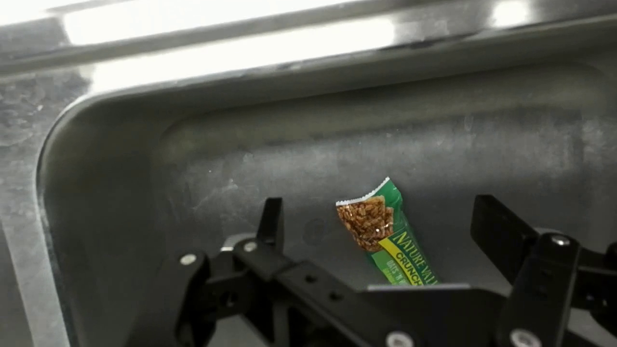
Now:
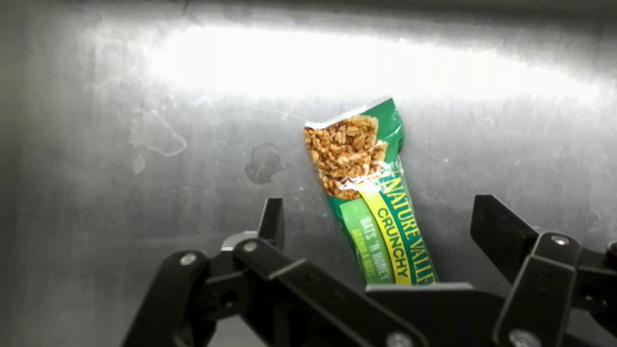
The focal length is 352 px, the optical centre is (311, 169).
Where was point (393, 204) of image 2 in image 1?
[405, 249]
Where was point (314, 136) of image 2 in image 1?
[344, 210]
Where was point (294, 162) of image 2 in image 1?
[334, 228]
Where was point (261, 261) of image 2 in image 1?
on the gripper
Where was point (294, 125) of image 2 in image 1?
[329, 205]
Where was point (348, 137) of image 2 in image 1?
[367, 211]
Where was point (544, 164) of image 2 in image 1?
[500, 196]
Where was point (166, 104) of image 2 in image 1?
[240, 207]
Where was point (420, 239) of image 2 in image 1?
[427, 266]
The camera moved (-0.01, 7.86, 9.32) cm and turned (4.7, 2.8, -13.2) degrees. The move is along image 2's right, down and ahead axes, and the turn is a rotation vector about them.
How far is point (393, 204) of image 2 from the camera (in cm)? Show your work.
Match in image 1: (405, 249)
Lens distortion: small
Without the rotation = (405, 249) rotated by (-4.7, -2.8, 13.2) degrees = (365, 297)
Disparity in y = 297 − 204 = 93 px
Pixels from centre = 297 − 169 = 128 px
Depth = (focal length × move down − pixels from centre × move ahead) / disparity = (352 × 7.86 − 128 × 9.32) / 93 = (2766.72 − 1192.96) / 93 = 1573.76 / 93 = 16.9 cm
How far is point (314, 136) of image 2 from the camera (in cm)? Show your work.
Match in image 1: (344, 210)
Lens distortion: small
Without the rotation = (344, 210) rotated by (-4.7, -2.8, 13.2) degrees = (314, 244)
Disparity in y = 244 − 136 = 108 px
Pixels from centre = 244 − 169 = 75 px
Depth = (focal length × move down − pixels from centre × move ahead) / disparity = (352 × 7.86 − 75 × 9.32) / 108 = (2766.72 − 699) / 108 = 2067.72 / 108 = 19.1 cm
